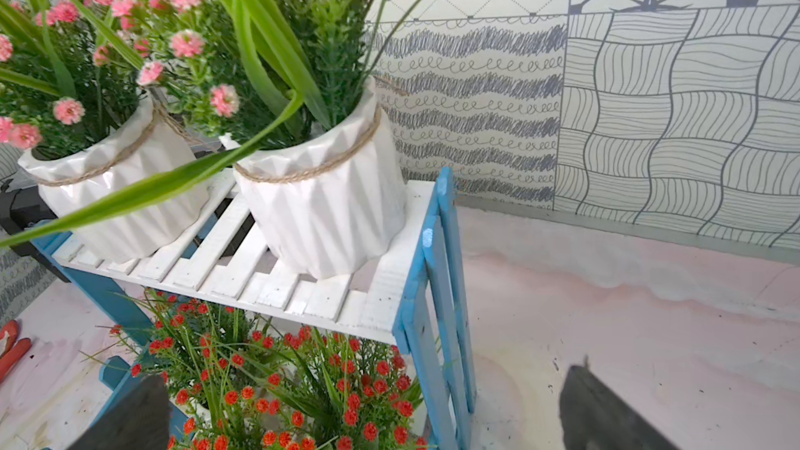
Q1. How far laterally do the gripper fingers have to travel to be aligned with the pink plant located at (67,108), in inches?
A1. 5.1 inches to the left

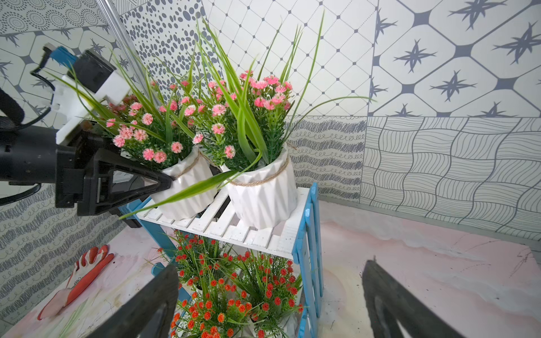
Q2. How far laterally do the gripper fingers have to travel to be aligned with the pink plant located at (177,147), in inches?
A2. 4.4 inches to the left

